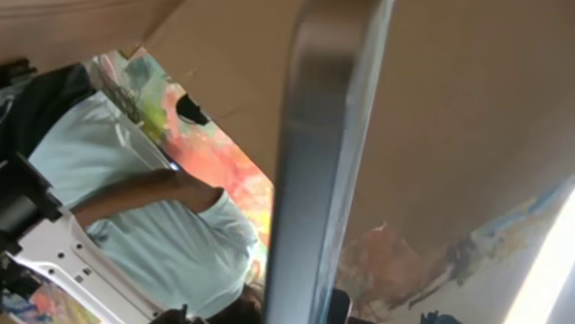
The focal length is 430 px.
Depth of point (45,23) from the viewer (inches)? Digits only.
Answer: 20.2
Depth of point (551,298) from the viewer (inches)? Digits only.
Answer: 77.1
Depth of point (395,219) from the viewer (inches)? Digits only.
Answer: 39.3
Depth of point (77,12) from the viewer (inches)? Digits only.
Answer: 21.7
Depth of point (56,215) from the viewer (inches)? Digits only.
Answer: 17.8
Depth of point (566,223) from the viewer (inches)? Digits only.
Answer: 80.9
